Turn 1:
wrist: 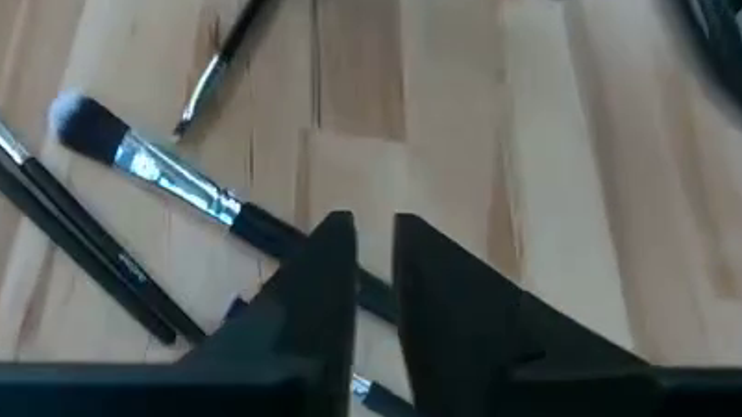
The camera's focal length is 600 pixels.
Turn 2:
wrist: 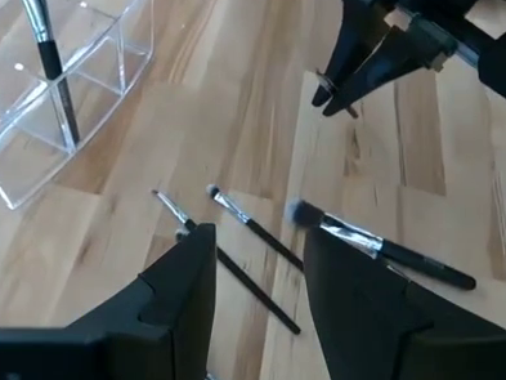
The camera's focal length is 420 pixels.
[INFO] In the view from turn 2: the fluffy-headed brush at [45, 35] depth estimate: 282 millimeters
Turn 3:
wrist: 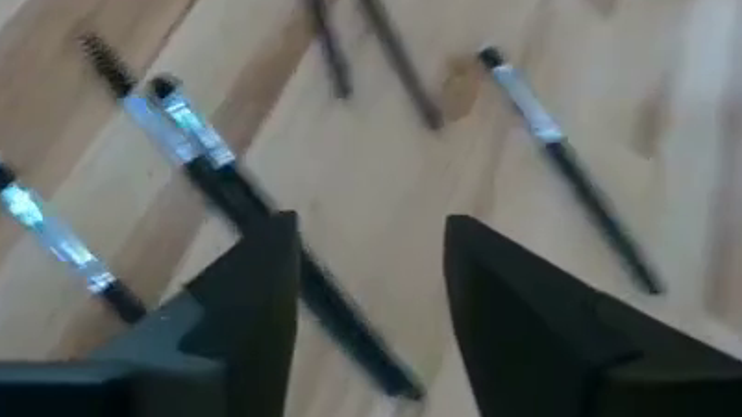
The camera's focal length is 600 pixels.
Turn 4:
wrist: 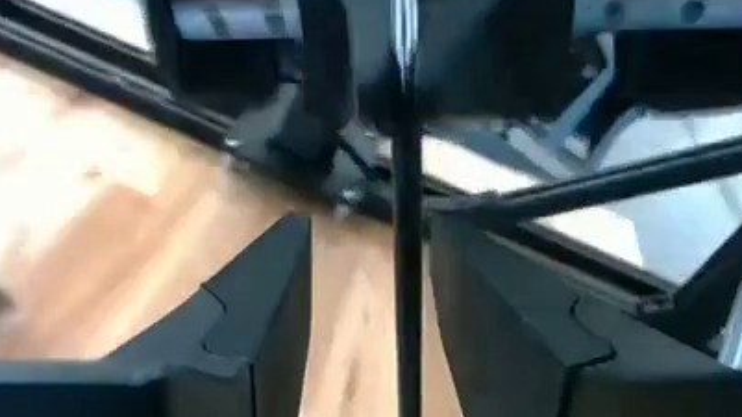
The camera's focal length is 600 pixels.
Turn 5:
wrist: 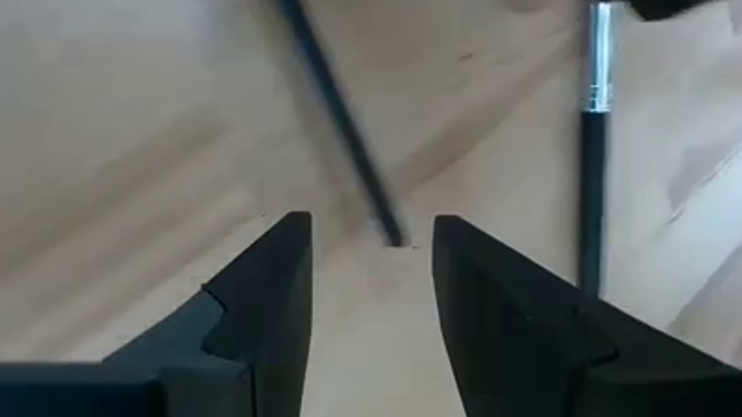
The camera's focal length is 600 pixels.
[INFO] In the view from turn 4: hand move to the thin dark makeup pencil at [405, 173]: 5 millimeters right, then 11 millimeters up, then 9 millimeters forward
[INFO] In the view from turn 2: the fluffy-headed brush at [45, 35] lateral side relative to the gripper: left
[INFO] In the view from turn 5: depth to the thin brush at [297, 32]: 142 millimeters
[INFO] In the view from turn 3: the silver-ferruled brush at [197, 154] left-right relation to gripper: left
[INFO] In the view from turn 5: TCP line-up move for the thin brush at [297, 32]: 18 millimeters left, then 31 millimeters up
